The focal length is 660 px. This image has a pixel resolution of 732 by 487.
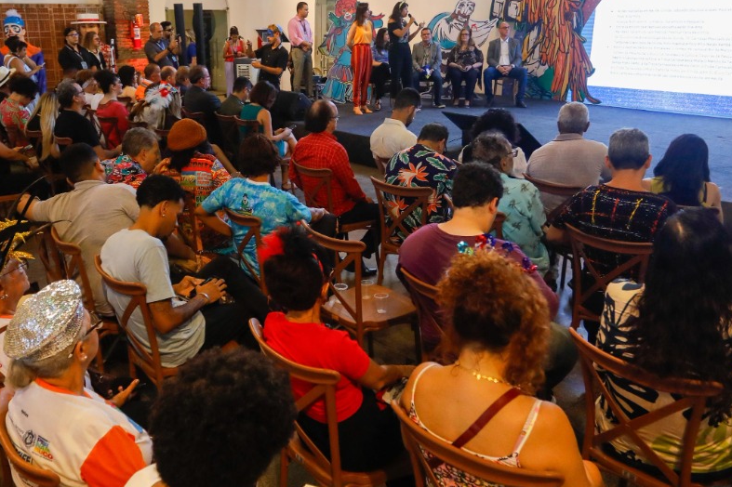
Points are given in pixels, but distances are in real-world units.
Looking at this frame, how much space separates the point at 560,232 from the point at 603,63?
283 inches

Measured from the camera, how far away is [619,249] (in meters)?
2.73

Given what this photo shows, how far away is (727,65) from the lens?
8.38 meters

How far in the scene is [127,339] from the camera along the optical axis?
2.62 meters

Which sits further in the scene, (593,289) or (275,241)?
(593,289)

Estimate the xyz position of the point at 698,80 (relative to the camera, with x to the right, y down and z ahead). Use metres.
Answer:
(4.17, -2.09, 8.69)

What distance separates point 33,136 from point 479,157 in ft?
13.5

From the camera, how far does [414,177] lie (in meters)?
3.56

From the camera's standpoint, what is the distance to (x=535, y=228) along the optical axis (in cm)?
316

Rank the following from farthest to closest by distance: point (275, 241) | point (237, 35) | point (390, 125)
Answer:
point (237, 35)
point (390, 125)
point (275, 241)

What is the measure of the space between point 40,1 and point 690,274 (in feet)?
39.9

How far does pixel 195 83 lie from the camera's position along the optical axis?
6.18 metres

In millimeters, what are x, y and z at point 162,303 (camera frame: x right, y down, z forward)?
(-766, 220, 2405)

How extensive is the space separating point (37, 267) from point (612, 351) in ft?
13.8

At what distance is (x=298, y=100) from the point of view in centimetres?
788

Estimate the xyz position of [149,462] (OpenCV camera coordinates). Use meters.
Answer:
(-0.50, 0.50, 1.48)

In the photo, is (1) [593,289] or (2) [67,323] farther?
(1) [593,289]

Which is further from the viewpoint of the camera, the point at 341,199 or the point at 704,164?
the point at 341,199

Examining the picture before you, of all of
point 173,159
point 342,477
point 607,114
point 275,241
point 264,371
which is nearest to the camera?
point 264,371

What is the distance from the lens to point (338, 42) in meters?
12.7

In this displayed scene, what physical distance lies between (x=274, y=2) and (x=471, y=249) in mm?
12804

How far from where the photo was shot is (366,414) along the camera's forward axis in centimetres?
193

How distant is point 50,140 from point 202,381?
15.5 ft
